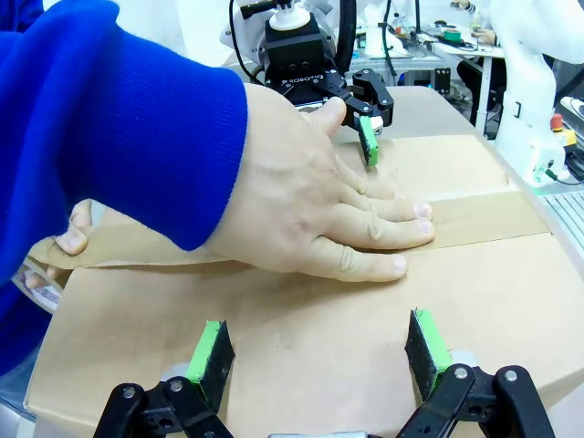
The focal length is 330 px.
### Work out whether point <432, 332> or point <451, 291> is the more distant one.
point <451, 291>

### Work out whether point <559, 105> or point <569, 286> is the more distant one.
point <559, 105>

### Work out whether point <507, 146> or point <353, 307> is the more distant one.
point <507, 146>

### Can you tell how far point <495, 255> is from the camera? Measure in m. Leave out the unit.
0.180

